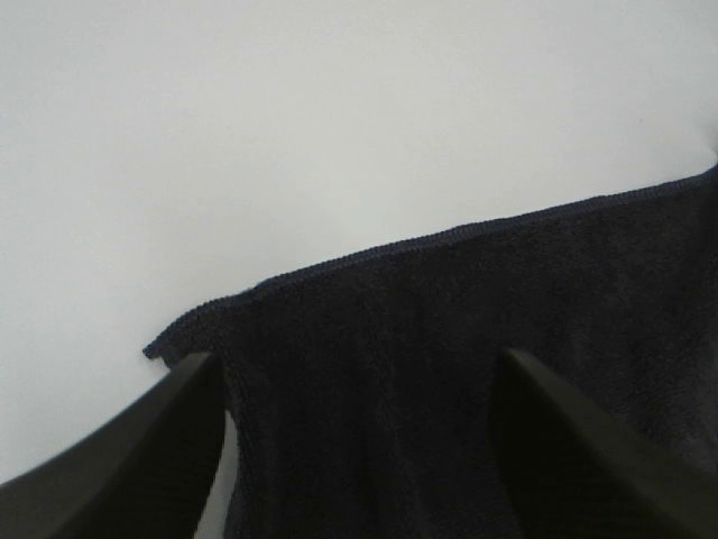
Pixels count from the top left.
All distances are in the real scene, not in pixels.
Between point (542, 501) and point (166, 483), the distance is 6.2 centimetres.
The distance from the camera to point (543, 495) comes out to 9.5 centimetres.
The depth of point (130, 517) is 7.3 centimetres.
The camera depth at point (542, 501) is 9.5 centimetres.
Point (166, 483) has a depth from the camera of 8.8 centimetres.
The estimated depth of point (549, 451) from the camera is 9.2 centimetres.
